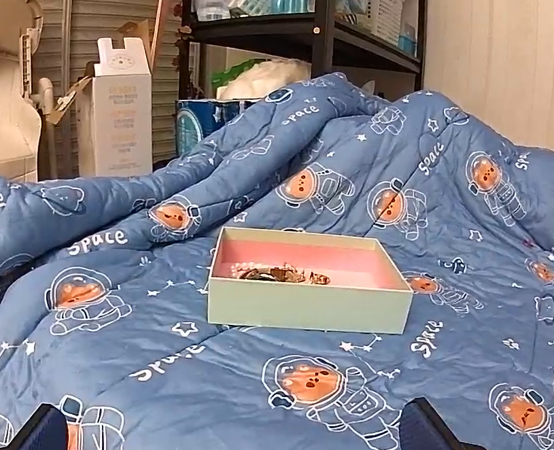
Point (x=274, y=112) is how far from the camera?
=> 74.5 centimetres
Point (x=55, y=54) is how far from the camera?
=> 138.2 centimetres
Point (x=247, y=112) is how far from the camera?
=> 74.3 centimetres
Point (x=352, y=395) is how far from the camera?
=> 30.1 centimetres
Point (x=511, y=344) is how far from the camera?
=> 39.3 centimetres
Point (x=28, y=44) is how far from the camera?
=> 117.2 centimetres
